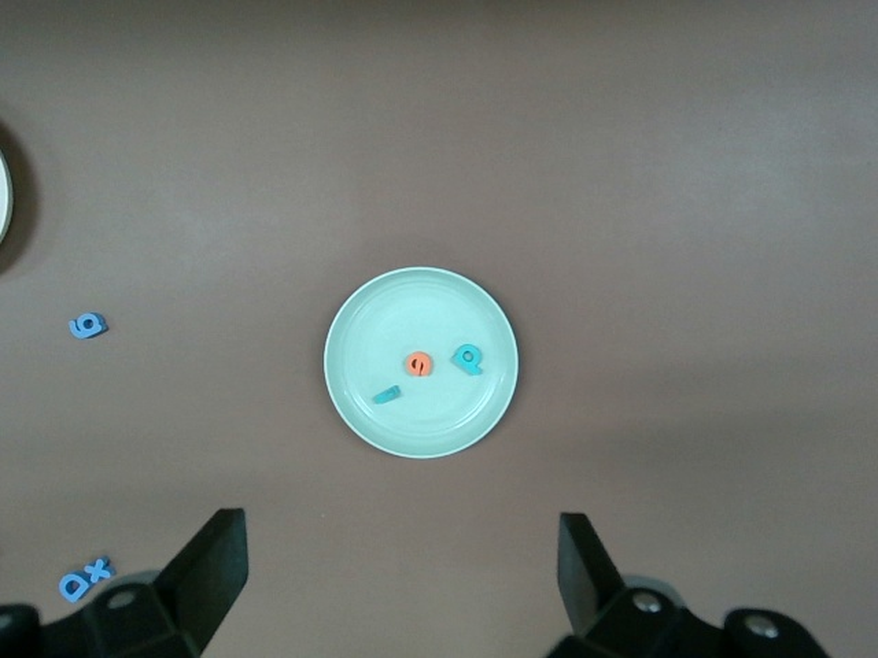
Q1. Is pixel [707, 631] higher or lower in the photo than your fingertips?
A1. lower

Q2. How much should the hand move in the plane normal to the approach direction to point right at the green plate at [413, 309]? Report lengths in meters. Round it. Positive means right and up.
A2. (-0.02, 0.04)

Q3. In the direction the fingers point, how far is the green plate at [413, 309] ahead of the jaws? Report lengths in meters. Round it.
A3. 0.40

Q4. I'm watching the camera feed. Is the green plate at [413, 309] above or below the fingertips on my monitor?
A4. above

